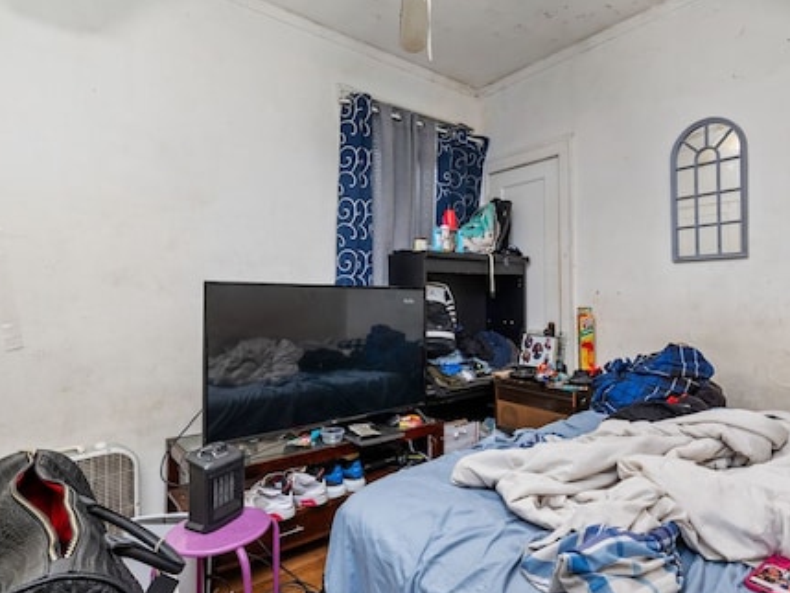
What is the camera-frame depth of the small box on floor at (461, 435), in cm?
260.6
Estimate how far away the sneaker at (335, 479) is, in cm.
203.1
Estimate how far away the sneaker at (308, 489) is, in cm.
194.2
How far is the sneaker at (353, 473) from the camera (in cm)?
207.6
